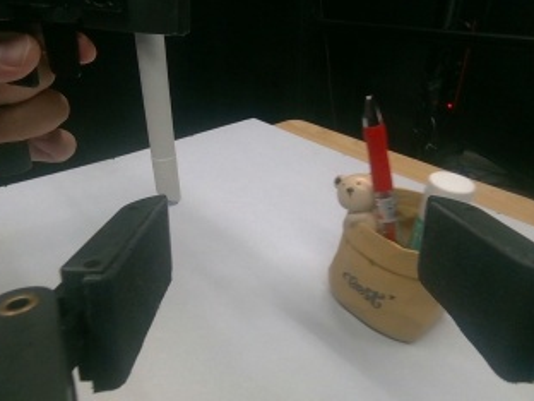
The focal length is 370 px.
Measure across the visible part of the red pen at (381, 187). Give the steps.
True size ≈ 8.6 cm
Opposite edges: (370, 96), (388, 237)
Size in pixels = √((388 - 370)² + (237 - 96)²) = 142 px
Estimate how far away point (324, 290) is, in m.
0.289
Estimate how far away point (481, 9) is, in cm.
172.2
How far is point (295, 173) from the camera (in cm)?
46.4
